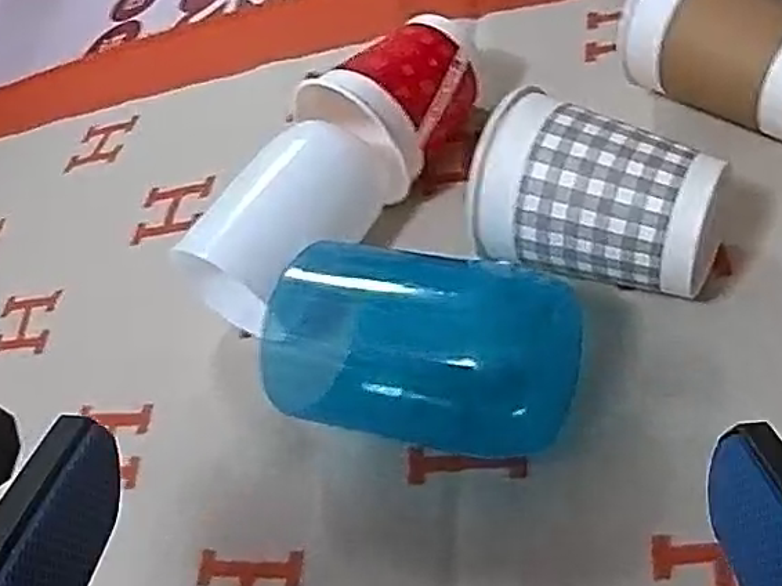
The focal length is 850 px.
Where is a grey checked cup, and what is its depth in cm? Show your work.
Pixel: (597, 192)
Edge pixels: (472, 165), (718, 217)
Size in the image = √((718 − 472)² + (217 − 165)²) = 251 px
Actual size ≈ 9.5 cm
Distance from the camera = focal length × actual size ÷ size in the image = 850 × 9.5 ÷ 251 = 32.2 cm
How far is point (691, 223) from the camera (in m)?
0.292
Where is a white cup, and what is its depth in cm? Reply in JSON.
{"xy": [279, 206], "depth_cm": 36.9}
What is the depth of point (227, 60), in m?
0.576
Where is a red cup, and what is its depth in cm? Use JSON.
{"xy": [397, 82], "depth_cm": 39.2}
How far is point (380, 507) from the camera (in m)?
0.311
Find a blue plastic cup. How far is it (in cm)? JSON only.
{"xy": [424, 347], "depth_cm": 28.8}
